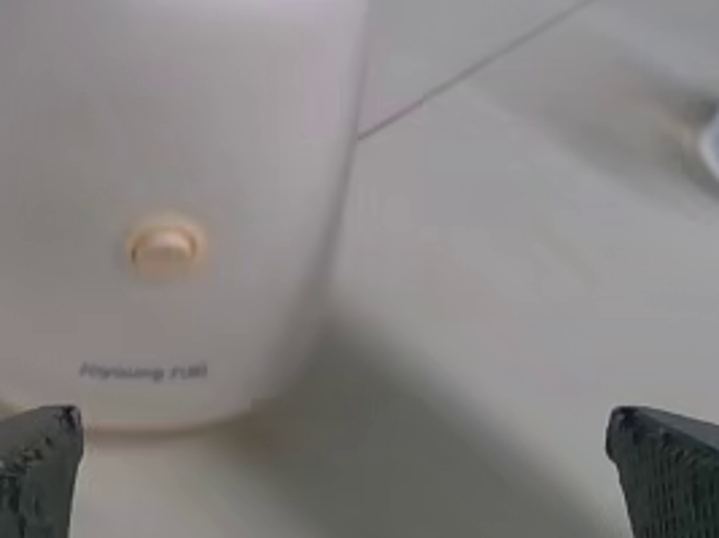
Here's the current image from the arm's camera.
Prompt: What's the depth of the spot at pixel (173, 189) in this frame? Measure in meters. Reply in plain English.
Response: The spot at pixel (173, 189) is at a depth of 0.270 meters.

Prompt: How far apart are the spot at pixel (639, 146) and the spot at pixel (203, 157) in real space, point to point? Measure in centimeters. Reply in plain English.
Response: Between the spot at pixel (639, 146) and the spot at pixel (203, 157), the distance is 29.8 centimeters.

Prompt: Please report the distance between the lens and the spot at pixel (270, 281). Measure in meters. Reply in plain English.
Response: The distance from the camera to the spot at pixel (270, 281) is 0.304 meters.

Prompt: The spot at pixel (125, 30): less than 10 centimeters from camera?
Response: Nope.

